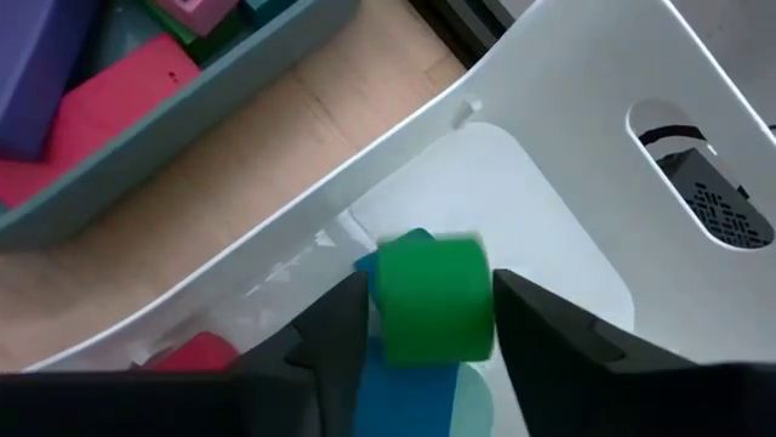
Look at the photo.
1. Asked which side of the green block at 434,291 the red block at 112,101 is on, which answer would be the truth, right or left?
left
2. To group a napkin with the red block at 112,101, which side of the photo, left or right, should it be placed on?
left
